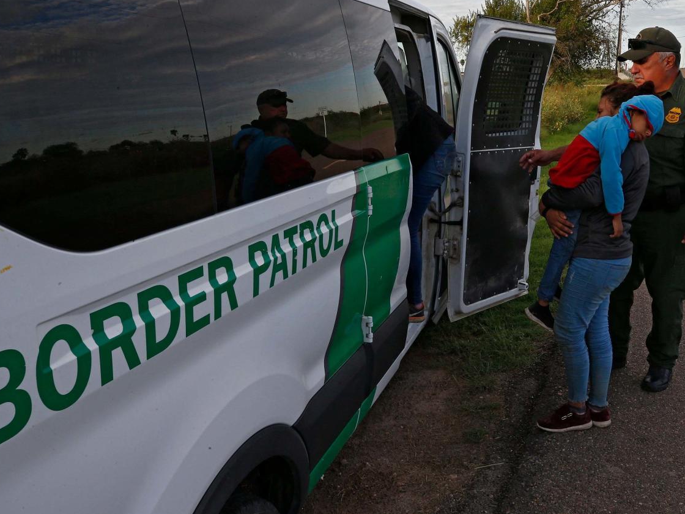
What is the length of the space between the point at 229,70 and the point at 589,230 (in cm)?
208

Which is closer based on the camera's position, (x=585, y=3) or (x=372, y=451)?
(x=372, y=451)

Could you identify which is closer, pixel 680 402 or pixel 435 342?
pixel 680 402

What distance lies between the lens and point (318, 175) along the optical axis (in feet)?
7.26

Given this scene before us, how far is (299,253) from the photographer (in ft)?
6.62

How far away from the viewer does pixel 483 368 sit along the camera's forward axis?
411 cm

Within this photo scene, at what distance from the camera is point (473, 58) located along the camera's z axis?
3605 millimetres

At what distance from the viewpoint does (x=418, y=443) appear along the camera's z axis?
336 cm

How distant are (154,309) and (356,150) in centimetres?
135

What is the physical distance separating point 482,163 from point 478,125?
0.23 metres

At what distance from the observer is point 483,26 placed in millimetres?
3565

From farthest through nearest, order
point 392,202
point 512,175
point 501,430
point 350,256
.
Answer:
point 512,175, point 501,430, point 392,202, point 350,256

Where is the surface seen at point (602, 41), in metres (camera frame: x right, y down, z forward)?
(12.47, -10.30, 31.16)

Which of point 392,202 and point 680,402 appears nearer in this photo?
point 392,202

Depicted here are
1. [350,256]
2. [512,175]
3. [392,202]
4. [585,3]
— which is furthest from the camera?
[585,3]

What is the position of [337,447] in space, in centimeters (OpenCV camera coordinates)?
(-2, 73, 249)

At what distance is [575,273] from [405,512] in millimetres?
1392

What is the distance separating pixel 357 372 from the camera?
259 cm

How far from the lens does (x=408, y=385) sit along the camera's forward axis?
3978 millimetres

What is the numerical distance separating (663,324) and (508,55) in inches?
70.8

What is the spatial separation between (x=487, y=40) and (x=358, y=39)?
47.2 inches

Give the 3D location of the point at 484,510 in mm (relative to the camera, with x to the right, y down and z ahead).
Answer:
(612, 1096, 2802)

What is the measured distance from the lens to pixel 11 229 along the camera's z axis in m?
1.10
